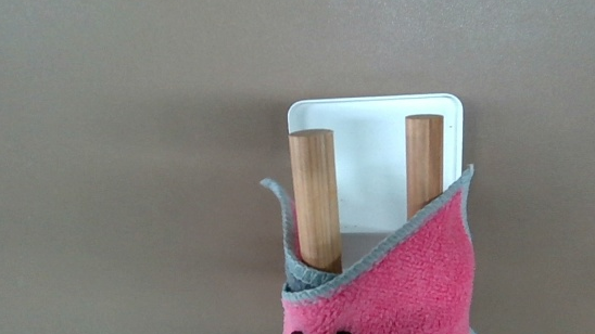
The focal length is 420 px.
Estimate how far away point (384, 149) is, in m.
0.264
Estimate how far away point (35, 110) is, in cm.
27.6
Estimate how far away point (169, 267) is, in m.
0.308
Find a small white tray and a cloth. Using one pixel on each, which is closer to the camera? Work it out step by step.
Small white tray: pixel (368, 125), depth: about 26.0 cm
Cloth: pixel (402, 300), depth: about 15.8 cm
Compare the depths: 15.8 < 26.0
Closer: cloth
